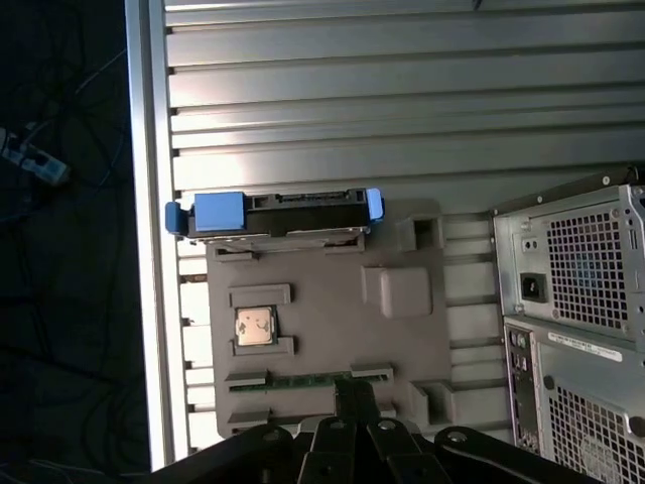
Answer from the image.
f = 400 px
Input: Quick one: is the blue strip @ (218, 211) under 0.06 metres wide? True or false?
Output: true
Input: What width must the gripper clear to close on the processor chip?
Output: 0.035 metres
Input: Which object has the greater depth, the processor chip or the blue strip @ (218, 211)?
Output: the processor chip
